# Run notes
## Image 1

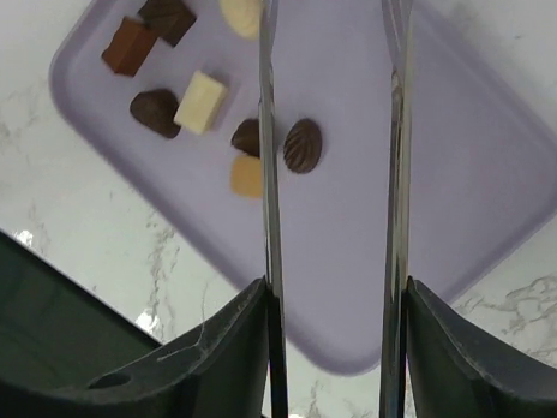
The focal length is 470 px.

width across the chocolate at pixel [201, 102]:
0.024 m
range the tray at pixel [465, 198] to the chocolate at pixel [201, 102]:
0.182 m
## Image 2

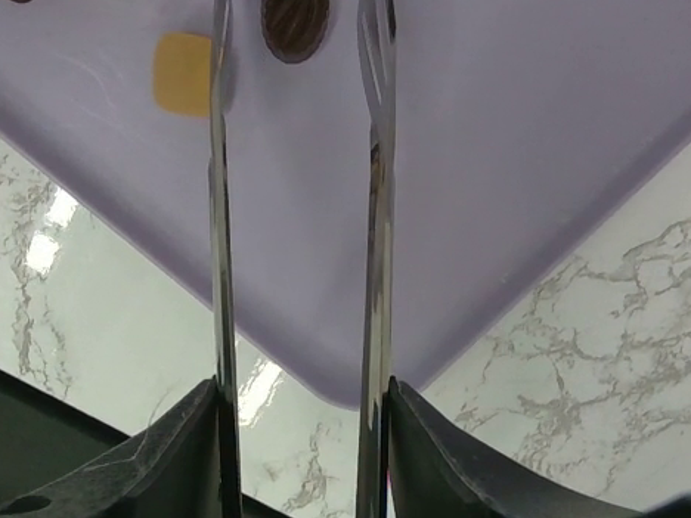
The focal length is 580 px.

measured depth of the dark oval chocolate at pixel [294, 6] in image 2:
0.198 m
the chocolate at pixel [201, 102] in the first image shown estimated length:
0.037 m
